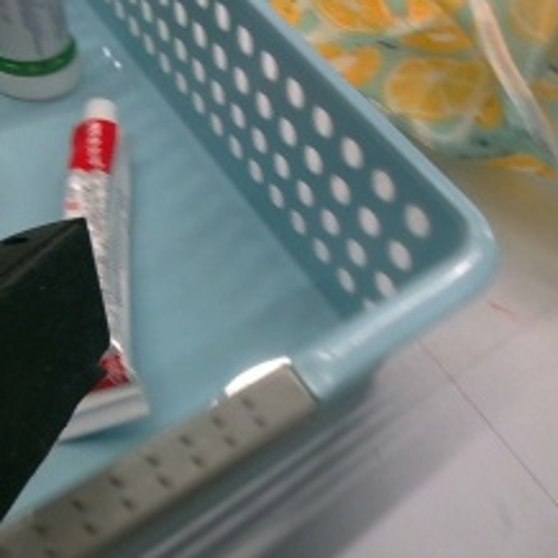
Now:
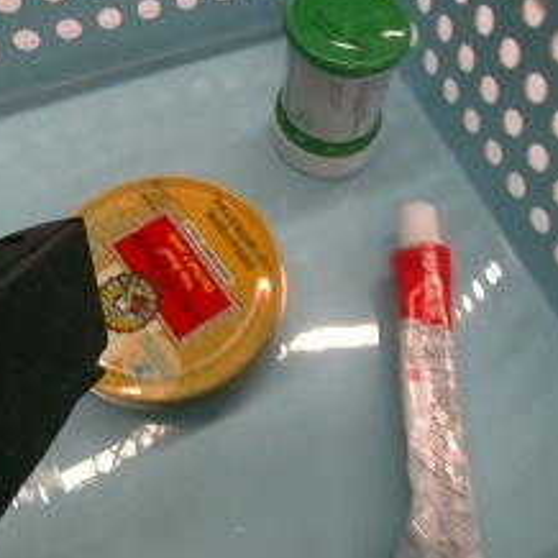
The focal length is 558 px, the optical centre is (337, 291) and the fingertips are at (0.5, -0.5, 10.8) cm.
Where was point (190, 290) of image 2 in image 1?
out of view
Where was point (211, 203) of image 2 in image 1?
out of view
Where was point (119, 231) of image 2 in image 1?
out of view
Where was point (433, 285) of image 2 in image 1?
[96, 144]
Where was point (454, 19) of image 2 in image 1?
out of view
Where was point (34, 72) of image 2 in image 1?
out of view
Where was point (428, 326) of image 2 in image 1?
[88, 171]
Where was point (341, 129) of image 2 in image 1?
[24, 46]
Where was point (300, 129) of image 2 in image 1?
out of view
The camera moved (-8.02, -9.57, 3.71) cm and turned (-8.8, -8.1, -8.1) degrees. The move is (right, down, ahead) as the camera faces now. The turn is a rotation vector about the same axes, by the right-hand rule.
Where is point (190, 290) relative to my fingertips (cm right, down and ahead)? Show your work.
Same point in image 1: out of view, so can't triangulate
Depth by eye ≈ 15.9 cm
Right of the camera = (x − centre x) × depth / focal length = (190 − 337) × 15.9 / 558 = -4.2 cm
Down from the camera = (y − centre y) × depth / focal length = (290 − 291) × 15.9 / 558 = 0.0 cm
Offset = (right, down, depth) − fingertips = (-4.2, 0.0, 15.9) − (0.5, -0.5, 10.8) = (-4.7, 0.5, 5.1) cm
Between the fingers? no
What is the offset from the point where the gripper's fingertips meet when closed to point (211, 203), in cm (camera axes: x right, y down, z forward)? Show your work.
Same point in image 1: out of view, so can't triangulate
Depth by eye ≈ 17.0 cm
Right of the camera = (x − centre x) × depth / focal length = (211 − 337) × 17.0 / 558 = -3.8 cm
Down from the camera = (y − centre y) × depth / focal length = (203 − 291) × 17.0 / 558 = -2.7 cm
Offset = (right, down, depth) − fingertips = (-3.8, -2.7, 17.0) − (0.5, -0.5, 10.8) = (-4.3, -2.2, 6.2) cm
Between the fingers? no
